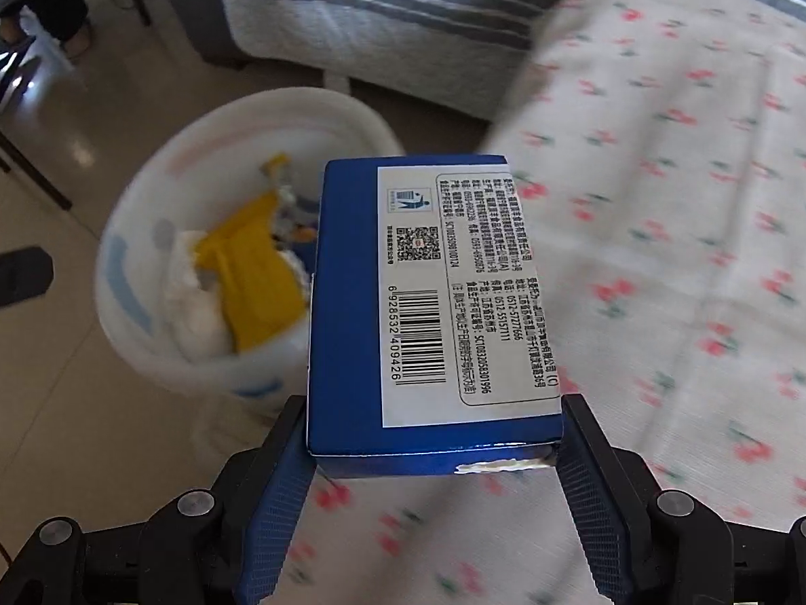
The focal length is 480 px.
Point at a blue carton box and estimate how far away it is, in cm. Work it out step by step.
Location: (430, 358)
Opposite edges: (311, 318), (542, 311)
Apparent size = √((542 − 311)² + (318 − 311)²) = 231 px
Physical size ≈ 5.6 cm
Depth = focal length × physical size / apparent size = 480 × 5.6 / 231 = 11.6 cm
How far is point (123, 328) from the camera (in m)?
0.234
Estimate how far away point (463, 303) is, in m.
0.114
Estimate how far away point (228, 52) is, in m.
0.737
